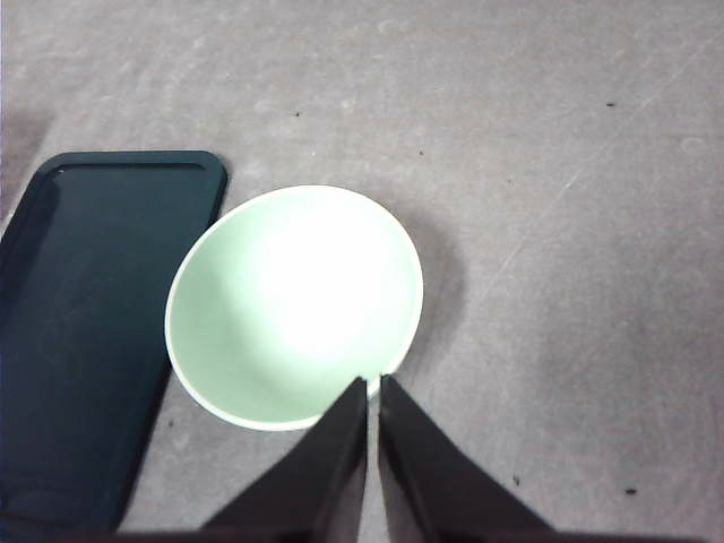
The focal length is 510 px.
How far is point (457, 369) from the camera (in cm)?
28.9
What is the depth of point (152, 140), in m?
0.41
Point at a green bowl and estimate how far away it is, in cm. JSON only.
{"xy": [295, 299], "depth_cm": 33.0}
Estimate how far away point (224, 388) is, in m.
0.27
